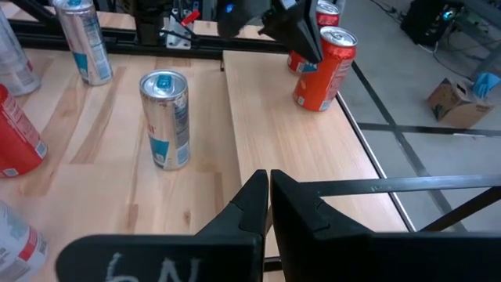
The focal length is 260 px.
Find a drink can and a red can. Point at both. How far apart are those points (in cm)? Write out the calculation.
Drink can: at (164, 83), depth ≈ 28.3 cm
Red can: at (318, 83), depth ≈ 38.8 cm
Difference in the image plane ≈ 20.2 cm
Depth difference = 38.8 - 28.3 = 10.5 cm
Total distance = √(difference in the image plane² + depth difference²) = √(20.2² + 10.5²) = 22.8 cm
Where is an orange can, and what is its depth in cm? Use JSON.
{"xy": [327, 20], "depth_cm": 41.0}
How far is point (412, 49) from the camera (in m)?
2.81
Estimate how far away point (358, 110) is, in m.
1.92
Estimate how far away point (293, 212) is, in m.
0.07
